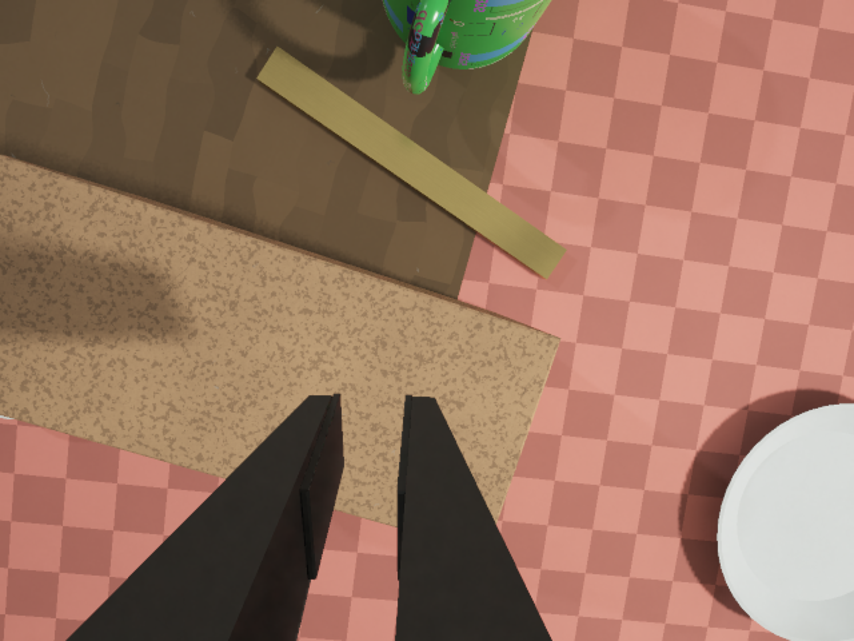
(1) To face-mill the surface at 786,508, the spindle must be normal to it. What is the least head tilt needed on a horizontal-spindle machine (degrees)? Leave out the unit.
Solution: 90
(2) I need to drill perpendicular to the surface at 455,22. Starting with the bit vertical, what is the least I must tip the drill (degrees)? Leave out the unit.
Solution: 88
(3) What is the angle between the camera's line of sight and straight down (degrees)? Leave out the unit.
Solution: 6
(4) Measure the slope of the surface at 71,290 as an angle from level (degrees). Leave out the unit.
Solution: 0
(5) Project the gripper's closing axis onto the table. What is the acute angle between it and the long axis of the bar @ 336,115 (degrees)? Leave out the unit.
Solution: 33
